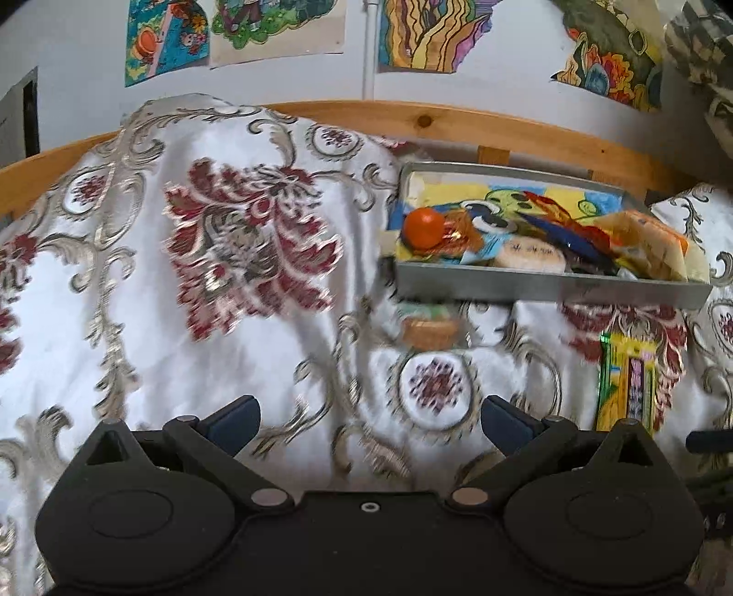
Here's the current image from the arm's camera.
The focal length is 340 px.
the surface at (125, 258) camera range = 21.9 centimeters.
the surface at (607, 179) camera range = 42.1 centimeters.
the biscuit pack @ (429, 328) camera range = 25.3 centimeters.
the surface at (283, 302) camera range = 24.2 centimeters.
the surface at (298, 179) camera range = 30.5 centimeters.
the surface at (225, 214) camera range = 24.6 centimeters.
